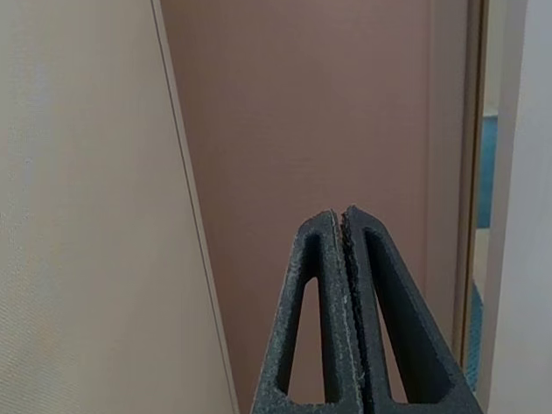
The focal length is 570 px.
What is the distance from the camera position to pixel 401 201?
2.097 ft

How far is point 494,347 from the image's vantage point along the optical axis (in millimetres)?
569

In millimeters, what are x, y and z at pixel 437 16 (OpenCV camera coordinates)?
(154, -182, 556)

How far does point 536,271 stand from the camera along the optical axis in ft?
1.742

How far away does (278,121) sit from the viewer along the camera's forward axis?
2.030 ft

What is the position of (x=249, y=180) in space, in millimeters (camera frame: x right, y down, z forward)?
(-31, -29, 645)

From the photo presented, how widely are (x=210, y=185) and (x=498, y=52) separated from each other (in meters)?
0.328

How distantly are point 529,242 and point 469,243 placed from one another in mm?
86

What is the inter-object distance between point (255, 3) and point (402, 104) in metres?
0.180

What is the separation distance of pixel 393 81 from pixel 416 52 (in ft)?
0.117

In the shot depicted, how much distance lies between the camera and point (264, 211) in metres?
0.659

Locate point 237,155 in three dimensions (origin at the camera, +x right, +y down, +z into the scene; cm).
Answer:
(-4.4, -5.6, 63.6)

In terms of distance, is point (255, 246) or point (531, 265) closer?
point (531, 265)

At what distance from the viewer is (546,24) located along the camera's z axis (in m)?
0.442

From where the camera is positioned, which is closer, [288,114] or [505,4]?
[505,4]

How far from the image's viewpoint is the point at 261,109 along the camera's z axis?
61.6 centimetres

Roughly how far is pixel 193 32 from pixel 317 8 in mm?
126

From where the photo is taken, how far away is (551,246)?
51.9 centimetres

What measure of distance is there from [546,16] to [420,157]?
20.5cm

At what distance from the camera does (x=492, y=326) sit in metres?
0.561
